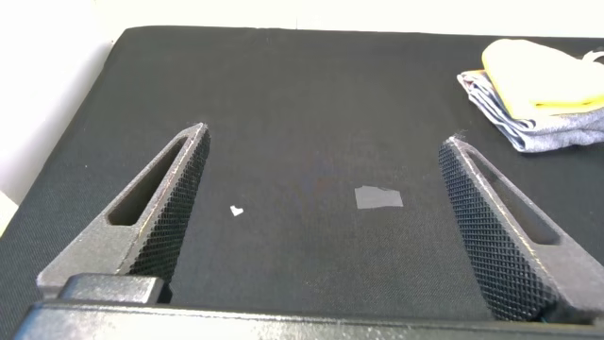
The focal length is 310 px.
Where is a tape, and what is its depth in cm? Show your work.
Position in the image: (378, 196)
Opposite edges: (355, 197), (400, 195)
Size in pixels = sqrt((400 - 355)^2 + (197 - 195)^2) = 45 px
Actual size: about 6.1 cm
Distance = focal length * actual size / size in pixels = 310 * 6.1 / 45 = 42.0 cm
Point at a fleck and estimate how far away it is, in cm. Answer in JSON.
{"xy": [237, 212], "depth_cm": 37.7}
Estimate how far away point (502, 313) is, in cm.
8.3
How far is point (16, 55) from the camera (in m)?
0.42
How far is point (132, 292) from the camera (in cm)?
6.2
